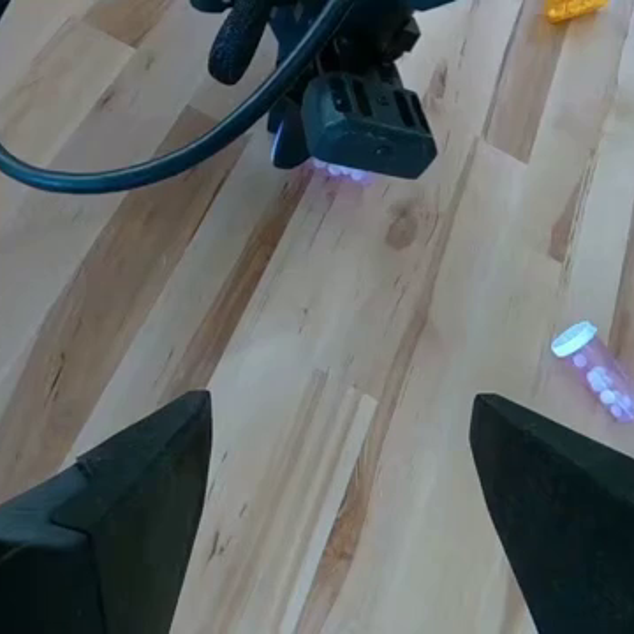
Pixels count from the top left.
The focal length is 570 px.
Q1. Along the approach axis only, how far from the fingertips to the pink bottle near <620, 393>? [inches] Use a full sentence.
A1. The gripper's remaining advance to be level with the pink bottle near <620, 393> is 8.5 inches.

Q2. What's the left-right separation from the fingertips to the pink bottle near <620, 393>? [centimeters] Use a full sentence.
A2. Seen from the wrist camera, the pink bottle near <620, 393> is offset from the fingertips by 18.5 centimeters to the right.

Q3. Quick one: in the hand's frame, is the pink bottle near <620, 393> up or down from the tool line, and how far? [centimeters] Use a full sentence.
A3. The TCP, moving up or down in the end effector's frame to center on the pink bottle near <620, 393>, needs to go 10.5 centimeters down.

